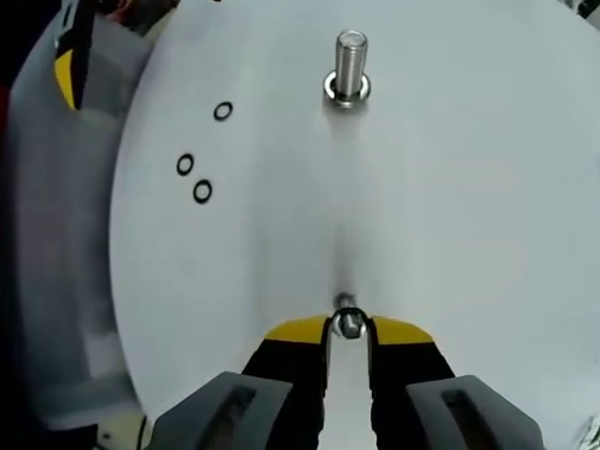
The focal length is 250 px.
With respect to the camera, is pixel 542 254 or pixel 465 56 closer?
pixel 542 254

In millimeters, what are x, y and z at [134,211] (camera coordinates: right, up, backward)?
(-155, 9, -198)

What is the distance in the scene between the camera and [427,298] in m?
0.16

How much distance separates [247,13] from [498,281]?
365 millimetres

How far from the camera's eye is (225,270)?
0.18m

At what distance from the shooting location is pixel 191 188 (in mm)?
191

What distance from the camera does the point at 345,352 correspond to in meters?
0.16

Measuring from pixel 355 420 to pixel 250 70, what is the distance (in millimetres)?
314

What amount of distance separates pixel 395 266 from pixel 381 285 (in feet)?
0.05

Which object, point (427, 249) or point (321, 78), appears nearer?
point (427, 249)

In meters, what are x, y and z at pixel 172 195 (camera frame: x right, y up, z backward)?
(-0.108, 0.023, -0.193)

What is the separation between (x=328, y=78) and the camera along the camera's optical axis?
0.17 m

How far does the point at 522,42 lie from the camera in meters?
0.16

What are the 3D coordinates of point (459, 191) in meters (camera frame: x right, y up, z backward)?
(0.119, 0.024, -0.162)

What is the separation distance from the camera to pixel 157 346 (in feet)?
0.61

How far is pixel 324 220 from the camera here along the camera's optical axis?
0.571 feet

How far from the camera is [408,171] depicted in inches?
6.66

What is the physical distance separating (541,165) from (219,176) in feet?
0.95

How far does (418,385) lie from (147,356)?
0.24m

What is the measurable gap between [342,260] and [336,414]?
0.426 ft

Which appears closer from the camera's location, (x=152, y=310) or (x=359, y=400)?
(x=359, y=400)
